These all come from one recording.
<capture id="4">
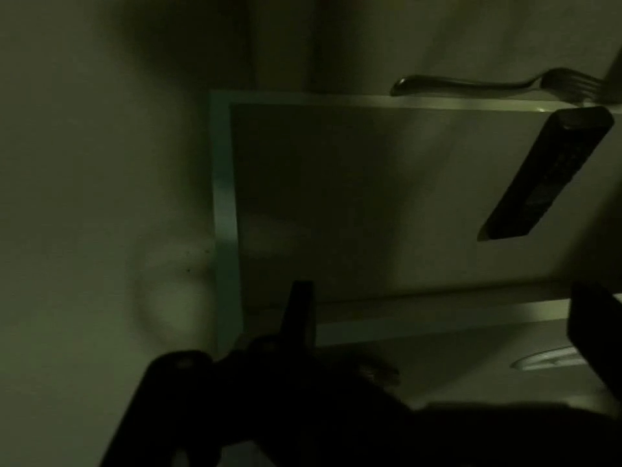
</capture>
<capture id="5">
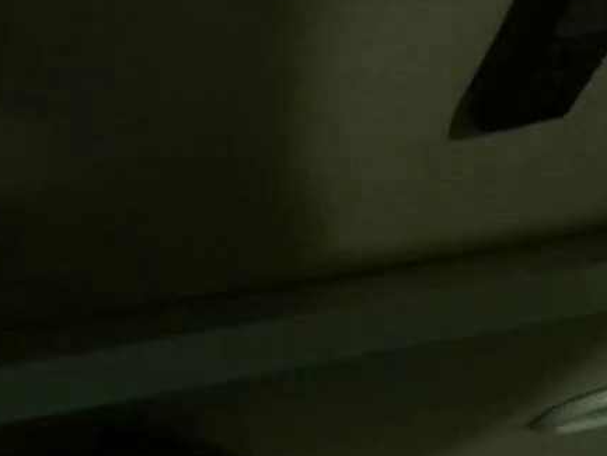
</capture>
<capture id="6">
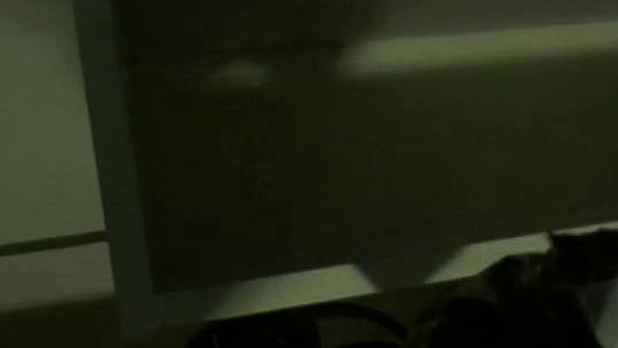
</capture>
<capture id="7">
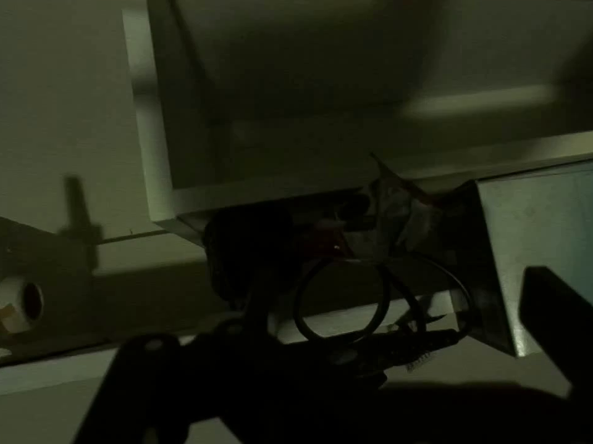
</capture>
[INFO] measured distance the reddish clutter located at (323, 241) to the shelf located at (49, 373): 24.2 centimeters
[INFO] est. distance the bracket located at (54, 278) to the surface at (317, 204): 35.5 centimeters
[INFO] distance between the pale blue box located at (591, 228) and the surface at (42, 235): 48.0 centimeters
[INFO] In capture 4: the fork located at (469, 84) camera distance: 36.8 centimeters
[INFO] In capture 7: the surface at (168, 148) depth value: 24.2 centimeters
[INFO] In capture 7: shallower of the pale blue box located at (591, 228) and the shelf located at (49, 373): The pale blue box
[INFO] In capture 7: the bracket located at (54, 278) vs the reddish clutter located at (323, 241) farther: The bracket
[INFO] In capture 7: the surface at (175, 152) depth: 26.2 centimeters
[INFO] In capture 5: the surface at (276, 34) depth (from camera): 43.8 centimeters
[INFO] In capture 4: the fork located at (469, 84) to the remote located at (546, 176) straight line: 15.5 centimeters
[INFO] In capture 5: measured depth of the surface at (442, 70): 50.4 centimeters
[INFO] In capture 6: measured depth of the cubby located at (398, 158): 72.8 centimeters
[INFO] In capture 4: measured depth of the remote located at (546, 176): 45.7 centimeters
